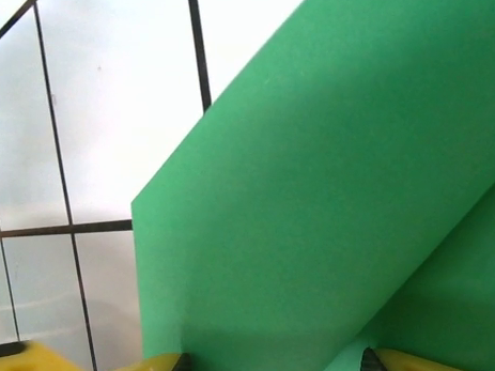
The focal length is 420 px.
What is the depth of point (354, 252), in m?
0.074
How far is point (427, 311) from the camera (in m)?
0.084
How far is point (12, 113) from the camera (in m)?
0.213
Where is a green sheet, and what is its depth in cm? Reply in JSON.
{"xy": [386, 106], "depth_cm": 6.4}
